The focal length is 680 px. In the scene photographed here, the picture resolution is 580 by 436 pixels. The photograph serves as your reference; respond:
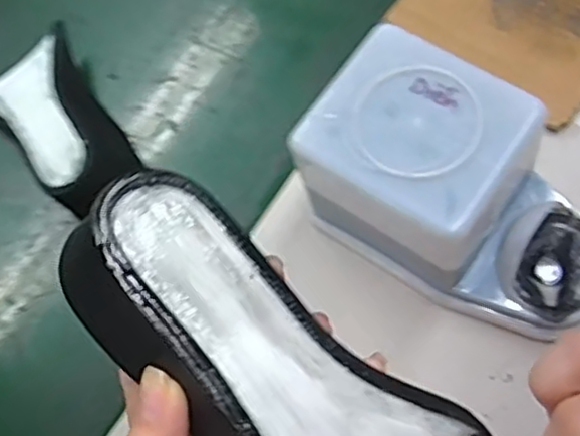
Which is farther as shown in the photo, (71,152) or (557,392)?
(71,152)

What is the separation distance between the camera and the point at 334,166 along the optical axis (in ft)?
1.156

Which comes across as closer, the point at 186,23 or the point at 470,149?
the point at 470,149

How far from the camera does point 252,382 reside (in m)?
0.221

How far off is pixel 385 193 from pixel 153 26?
311mm

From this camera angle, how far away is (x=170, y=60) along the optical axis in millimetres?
551

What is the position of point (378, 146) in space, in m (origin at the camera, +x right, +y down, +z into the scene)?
(0.047, -0.037, 0.352)

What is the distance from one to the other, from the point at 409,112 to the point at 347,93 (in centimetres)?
3.5

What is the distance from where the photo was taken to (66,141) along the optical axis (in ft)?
1.566

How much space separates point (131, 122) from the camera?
531 millimetres

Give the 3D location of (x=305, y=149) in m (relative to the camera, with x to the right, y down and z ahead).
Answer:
(0.009, -0.036, 0.362)

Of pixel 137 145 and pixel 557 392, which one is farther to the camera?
pixel 137 145

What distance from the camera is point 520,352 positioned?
0.394 m

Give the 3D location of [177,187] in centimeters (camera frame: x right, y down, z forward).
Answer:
(-3.7, -1.0, 24.1)

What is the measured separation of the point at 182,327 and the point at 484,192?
0.580 ft

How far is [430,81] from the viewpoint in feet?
1.190

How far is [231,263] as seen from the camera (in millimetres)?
236

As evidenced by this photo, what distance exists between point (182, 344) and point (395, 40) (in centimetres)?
23.2

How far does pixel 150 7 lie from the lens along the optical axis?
585mm

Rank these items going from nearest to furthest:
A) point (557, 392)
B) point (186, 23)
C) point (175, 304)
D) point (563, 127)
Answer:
point (557, 392) → point (175, 304) → point (563, 127) → point (186, 23)

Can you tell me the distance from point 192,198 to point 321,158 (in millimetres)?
129

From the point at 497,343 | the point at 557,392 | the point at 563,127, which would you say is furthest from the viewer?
the point at 563,127

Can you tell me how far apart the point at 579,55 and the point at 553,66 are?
0.022m
